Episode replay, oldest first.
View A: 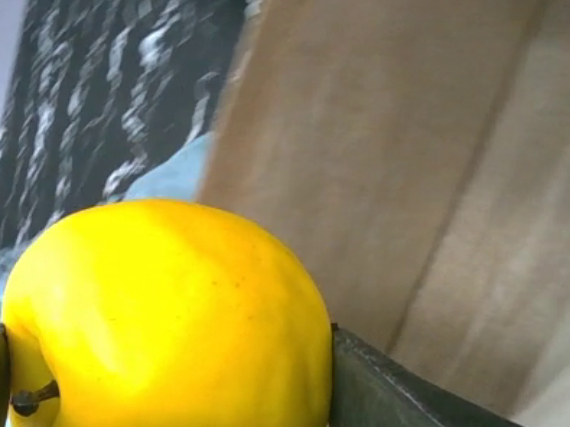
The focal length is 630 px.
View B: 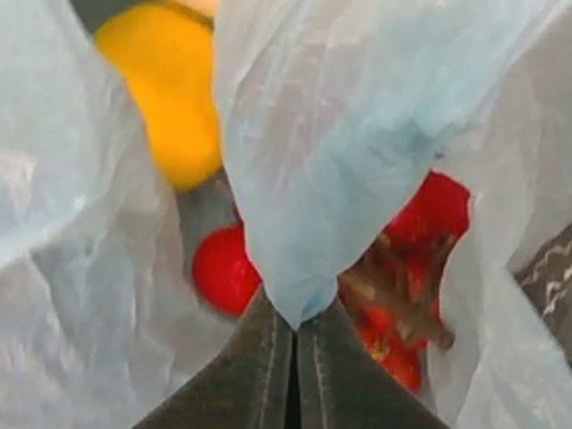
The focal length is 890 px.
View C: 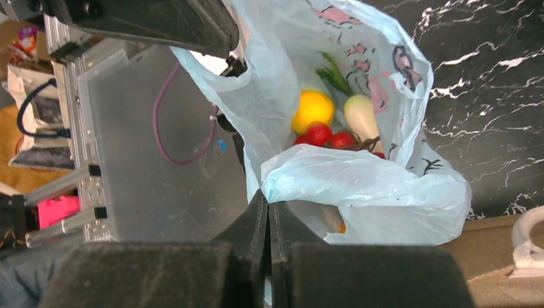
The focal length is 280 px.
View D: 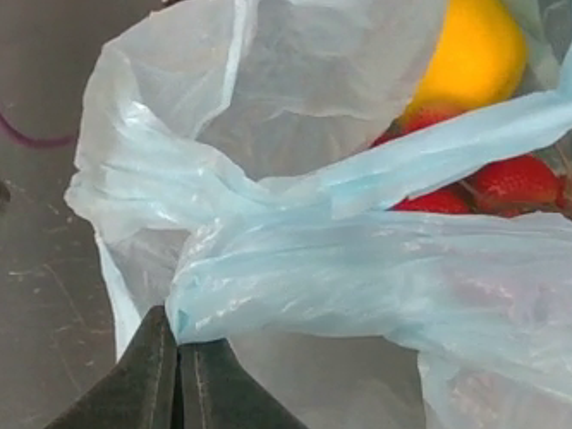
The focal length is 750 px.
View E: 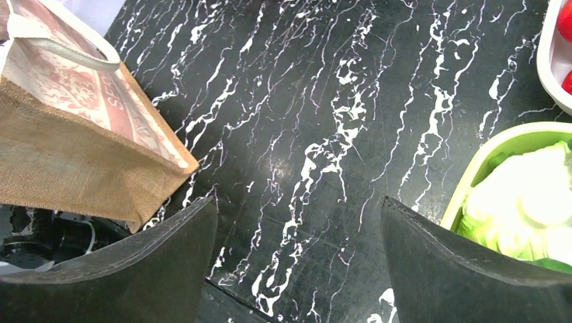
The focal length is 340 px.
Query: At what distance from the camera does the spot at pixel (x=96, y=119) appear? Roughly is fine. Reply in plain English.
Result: Around 0.39 m.
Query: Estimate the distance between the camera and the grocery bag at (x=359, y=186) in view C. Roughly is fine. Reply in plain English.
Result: Somewhere near 0.13 m.
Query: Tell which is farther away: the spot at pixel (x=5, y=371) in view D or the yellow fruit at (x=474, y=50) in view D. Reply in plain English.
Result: That would be the spot at pixel (x=5, y=371) in view D.
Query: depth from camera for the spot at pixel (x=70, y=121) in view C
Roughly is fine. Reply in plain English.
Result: I'd say 0.76 m.
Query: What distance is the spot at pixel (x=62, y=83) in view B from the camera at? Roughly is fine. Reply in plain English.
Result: The depth is 0.23 m.
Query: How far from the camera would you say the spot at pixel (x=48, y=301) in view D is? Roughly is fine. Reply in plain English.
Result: That's 0.56 m.
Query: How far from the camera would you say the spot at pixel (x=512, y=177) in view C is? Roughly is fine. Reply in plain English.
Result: Maybe 0.39 m.
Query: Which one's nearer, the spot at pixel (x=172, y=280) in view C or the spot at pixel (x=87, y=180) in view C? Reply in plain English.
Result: The spot at pixel (x=172, y=280) in view C, it seems.
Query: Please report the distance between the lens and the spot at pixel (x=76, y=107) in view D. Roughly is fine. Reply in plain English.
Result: The depth is 0.56 m.
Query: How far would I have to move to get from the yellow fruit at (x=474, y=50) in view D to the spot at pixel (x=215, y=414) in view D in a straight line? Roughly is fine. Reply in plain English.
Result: Close to 0.33 m.
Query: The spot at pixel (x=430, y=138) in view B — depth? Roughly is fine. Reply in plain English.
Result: Close to 0.12 m.
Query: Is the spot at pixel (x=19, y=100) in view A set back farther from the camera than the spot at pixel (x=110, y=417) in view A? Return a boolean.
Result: True
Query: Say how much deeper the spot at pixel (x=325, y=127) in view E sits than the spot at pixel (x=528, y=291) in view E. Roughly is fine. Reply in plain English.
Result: Around 0.40 m deeper.
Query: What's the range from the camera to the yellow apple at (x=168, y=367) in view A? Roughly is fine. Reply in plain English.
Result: It's roughly 0.11 m from the lens.
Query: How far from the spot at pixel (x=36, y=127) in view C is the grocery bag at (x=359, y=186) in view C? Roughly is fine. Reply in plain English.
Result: roughly 1.05 m
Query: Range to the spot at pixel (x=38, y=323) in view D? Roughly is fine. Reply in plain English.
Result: 0.56 m or so.
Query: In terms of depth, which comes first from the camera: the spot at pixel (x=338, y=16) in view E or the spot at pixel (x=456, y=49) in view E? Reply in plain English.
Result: Closer: the spot at pixel (x=456, y=49) in view E
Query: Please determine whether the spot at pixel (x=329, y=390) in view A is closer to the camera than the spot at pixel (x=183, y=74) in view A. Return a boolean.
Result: True
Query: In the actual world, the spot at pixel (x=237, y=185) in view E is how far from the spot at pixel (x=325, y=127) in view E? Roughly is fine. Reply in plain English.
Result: Roughly 0.14 m in a straight line.
